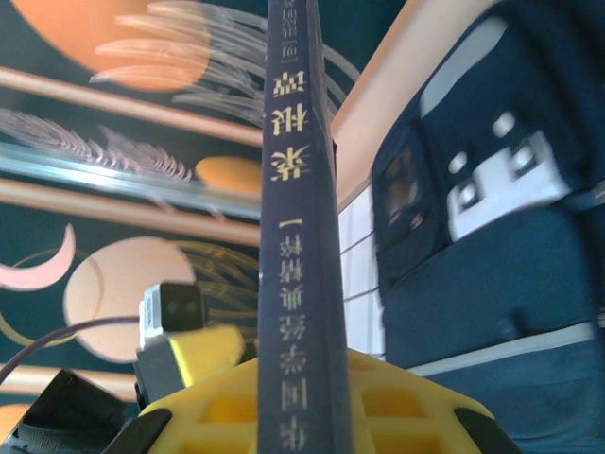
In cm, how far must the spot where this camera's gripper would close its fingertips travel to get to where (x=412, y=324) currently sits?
31.4

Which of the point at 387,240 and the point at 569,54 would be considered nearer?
the point at 569,54

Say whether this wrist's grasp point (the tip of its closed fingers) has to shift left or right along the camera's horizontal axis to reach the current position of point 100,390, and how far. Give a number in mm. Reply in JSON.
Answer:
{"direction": "left", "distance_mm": 163}

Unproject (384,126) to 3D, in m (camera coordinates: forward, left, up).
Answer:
(0.568, -0.125, 0.159)

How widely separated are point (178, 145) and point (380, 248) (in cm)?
43.6

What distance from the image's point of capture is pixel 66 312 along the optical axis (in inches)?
28.59

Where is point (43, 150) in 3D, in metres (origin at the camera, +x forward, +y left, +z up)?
(0.749, 0.525, 0.162)

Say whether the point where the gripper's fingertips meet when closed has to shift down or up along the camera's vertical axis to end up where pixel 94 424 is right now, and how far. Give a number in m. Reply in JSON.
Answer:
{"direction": "down", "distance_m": 0.109}

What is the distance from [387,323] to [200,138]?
1.501ft

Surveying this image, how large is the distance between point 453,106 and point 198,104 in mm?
385

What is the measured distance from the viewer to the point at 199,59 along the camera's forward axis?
489mm

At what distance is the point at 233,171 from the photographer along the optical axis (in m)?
0.774

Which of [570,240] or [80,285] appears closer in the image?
[570,240]

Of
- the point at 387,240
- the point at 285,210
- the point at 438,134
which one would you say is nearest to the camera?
the point at 285,210

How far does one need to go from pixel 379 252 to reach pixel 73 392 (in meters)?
0.353

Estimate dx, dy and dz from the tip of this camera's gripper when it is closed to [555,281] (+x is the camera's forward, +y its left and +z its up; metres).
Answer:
(0.144, -0.160, 0.002)

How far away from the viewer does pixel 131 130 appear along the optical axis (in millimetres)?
657

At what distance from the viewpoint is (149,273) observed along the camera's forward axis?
0.791 m

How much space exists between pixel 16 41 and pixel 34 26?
50 millimetres

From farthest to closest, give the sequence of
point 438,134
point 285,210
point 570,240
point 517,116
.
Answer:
point 438,134 > point 517,116 > point 570,240 > point 285,210

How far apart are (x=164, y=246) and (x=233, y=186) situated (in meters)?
0.200

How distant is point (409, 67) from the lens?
460 millimetres

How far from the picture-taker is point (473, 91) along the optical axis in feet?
1.107

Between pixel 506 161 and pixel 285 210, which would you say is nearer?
pixel 285 210

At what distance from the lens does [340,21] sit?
16.33 inches

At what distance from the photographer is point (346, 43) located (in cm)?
44.1

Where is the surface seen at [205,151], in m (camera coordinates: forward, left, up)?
(0.710, 0.184, 0.151)
